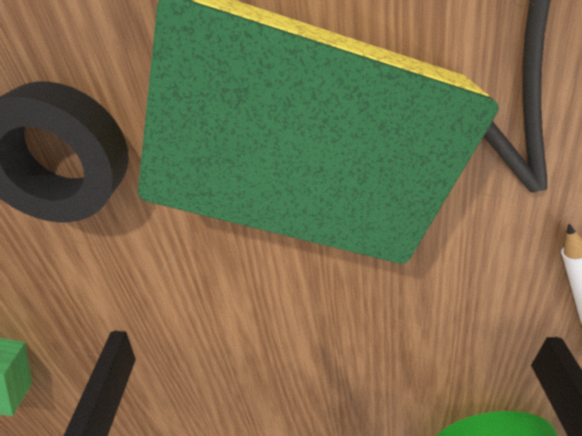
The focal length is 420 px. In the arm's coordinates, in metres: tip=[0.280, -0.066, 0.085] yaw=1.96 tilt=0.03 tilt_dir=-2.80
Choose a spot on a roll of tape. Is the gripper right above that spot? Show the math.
Roll of tape: at (77, 130)
Where the gripper would land: (321, 205)
Gap right in the image: about -0.090 m
Gap up in the image: about 0.024 m
Image right, in the arm's axes = (cos(yaw), sin(yaw)) = (cos(1.96), sin(1.96)) = (-0.379, 0.925)
Image up, in the arm's axes = (-sin(yaw), cos(yaw)) = (-0.925, -0.379)
Move = gap right * image right + gap up * image up = -0.090 * (-0.379, 0.925) + 0.024 * (-0.925, -0.379) = (0.012, -0.092) m
Goal = tip + move = (0.280, -0.066) + (0.012, -0.092) = (0.292, -0.158) m
Distance to move = sqrt(0.012^2 + (-0.092)^2) = 0.093 m
Lined up (within 0.02 m)? 0.093 >= 0.02, so no
